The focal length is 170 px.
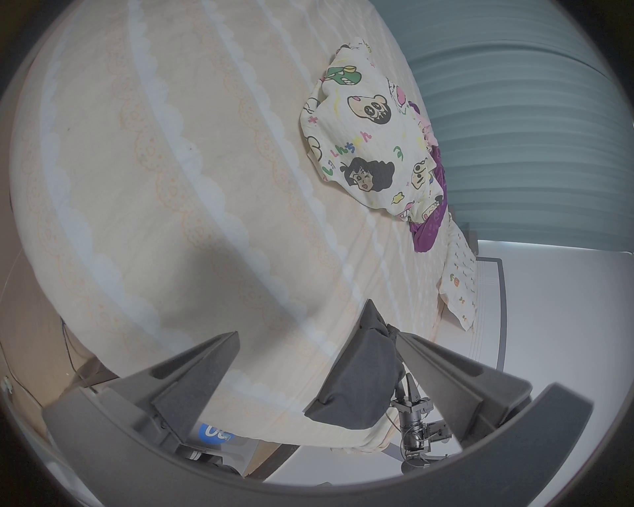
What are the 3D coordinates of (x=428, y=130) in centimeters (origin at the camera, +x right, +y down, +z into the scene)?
(26.0, -28.6, 29.8)

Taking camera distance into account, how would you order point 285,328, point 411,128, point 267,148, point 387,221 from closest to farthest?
point 267,148, point 285,328, point 411,128, point 387,221

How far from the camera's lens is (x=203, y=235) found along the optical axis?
9.4 centimetres

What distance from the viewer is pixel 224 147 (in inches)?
3.82

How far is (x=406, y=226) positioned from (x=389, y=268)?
120 mm

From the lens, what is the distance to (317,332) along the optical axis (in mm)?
172

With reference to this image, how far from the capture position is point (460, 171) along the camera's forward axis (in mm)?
1067

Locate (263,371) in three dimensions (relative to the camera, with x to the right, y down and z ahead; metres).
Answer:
(-0.046, 0.102, 0.126)

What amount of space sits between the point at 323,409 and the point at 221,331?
0.16 meters

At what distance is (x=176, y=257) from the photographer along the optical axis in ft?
0.27

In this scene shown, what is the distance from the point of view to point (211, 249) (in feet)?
0.32

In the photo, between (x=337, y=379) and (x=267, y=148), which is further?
(x=337, y=379)

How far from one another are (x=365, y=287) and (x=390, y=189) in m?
0.13

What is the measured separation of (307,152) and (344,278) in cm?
14.1

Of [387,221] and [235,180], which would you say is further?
[387,221]

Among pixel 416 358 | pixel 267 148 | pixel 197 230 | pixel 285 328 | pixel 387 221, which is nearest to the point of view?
pixel 416 358

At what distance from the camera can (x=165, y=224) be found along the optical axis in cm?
7.7

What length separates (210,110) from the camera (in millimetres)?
84

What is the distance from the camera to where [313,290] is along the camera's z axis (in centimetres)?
16.4

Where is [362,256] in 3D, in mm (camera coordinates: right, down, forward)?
(61, 4, 221)

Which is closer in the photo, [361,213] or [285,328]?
[285,328]

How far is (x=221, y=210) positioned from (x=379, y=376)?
0.31m
